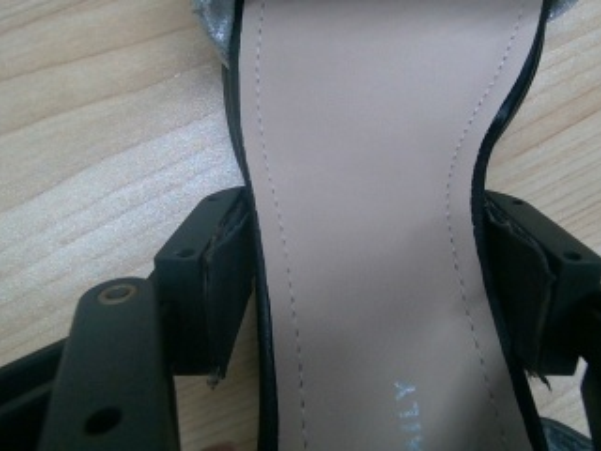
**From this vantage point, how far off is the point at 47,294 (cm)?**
11.0

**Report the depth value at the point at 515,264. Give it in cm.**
7.8

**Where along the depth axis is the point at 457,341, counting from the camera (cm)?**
7.7

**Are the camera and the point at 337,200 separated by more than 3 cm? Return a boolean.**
true

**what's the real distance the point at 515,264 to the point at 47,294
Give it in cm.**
11.3

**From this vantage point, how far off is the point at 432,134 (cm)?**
9.3

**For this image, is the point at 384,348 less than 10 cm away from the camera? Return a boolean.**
true

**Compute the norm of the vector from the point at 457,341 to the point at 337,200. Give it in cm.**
3.6

